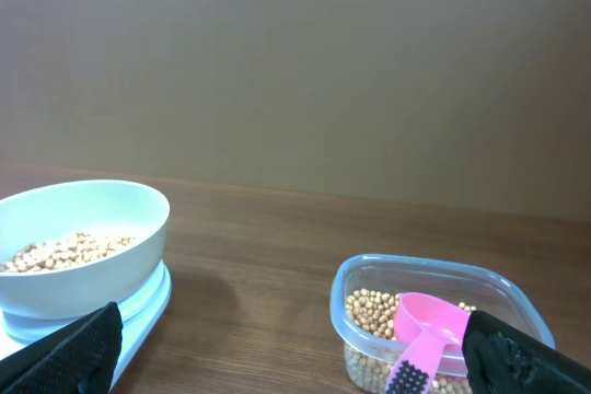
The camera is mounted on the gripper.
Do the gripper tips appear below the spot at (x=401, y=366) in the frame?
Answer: no
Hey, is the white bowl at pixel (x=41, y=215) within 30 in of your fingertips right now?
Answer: yes
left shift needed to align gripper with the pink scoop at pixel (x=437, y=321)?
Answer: no
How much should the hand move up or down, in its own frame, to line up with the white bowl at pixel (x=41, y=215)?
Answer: down by 0.095 m
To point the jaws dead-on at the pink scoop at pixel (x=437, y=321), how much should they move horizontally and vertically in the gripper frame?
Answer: right by 0.125 m and down by 0.157 m
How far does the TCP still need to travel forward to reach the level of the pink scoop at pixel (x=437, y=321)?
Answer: 0.166 m
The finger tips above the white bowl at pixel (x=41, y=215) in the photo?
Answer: no
